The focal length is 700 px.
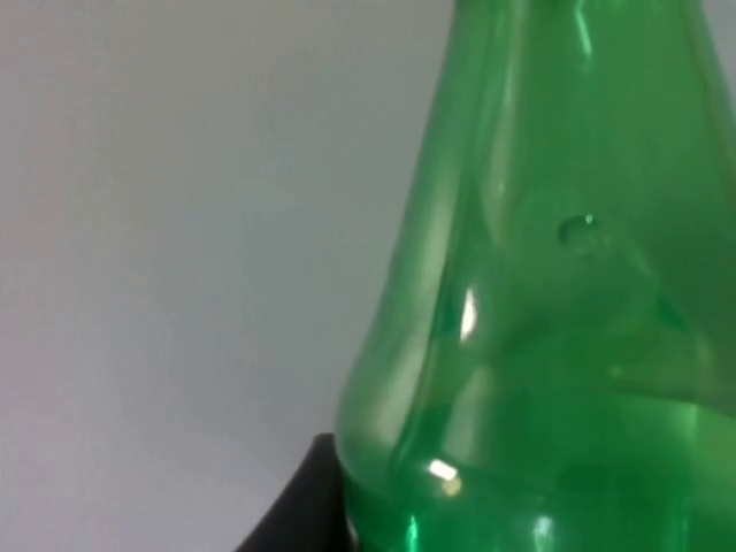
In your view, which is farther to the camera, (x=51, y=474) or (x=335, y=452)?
(x=51, y=474)

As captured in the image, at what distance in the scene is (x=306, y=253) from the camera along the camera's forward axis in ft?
0.424

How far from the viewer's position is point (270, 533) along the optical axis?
87mm

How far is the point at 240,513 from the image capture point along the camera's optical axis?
14.0 centimetres

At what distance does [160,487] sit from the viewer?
0.457 ft

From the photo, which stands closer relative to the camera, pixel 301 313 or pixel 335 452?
pixel 335 452

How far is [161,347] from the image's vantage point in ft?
0.438

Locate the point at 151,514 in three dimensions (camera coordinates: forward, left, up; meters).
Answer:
(0.140, 0.044, -0.045)

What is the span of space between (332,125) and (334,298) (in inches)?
1.23

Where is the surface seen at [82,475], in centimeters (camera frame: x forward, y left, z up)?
(13.9, 5.7, -3.6)

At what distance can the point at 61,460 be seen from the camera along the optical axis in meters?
0.138

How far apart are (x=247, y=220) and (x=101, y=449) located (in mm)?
54

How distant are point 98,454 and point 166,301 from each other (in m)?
0.034

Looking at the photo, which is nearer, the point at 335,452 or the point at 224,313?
the point at 335,452

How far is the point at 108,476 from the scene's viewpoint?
0.139 meters

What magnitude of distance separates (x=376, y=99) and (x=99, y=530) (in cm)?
10.0

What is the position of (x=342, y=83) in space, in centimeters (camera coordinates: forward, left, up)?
(12.3, 0.5, 3.6)

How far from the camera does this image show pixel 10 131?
124mm

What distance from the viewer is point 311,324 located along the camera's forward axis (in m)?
0.132

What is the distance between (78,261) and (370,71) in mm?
63
